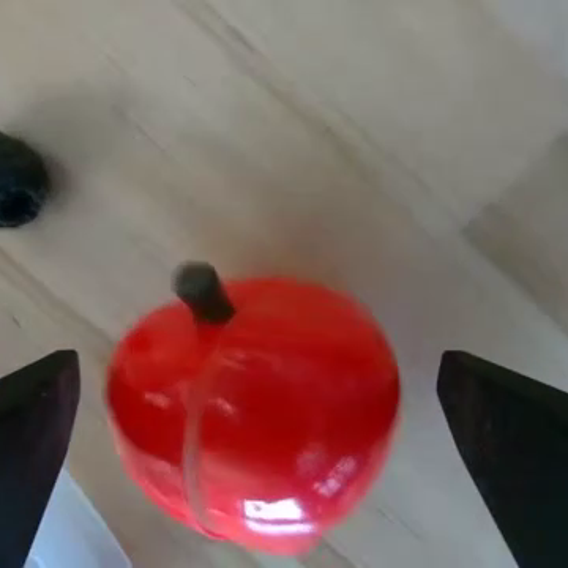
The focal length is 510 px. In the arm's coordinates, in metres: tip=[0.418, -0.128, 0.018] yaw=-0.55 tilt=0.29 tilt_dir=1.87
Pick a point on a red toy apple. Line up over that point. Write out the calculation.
Red toy apple: pixel (253, 414)
Where the gripper would land: (272, 377)
Gap right in the image ≈ 0.000 m
Gap up in the image ≈ 0.001 m
Image right, in the arm's axes = (cos(yaw), sin(yaw)) = (cos(-0.55), sin(-0.55)) = (0.853, -0.523)
Image up, in the arm's axes = (-sin(yaw), cos(yaw)) = (0.523, 0.853)
Move = gap right × image right + gap up × image up = 0.000 × (0.853, -0.523) + 0.001 × (0.523, 0.853) = (0.001, 0.001) m
Target = tip + move = (0.418, -0.128) + (0.001, 0.001) = (0.419, -0.127) m
Distance to move = √(0.001² + 0.001²) = 0.001 m
Already lined up (within 0.02 m)? 0.001 < 0.02, so yes
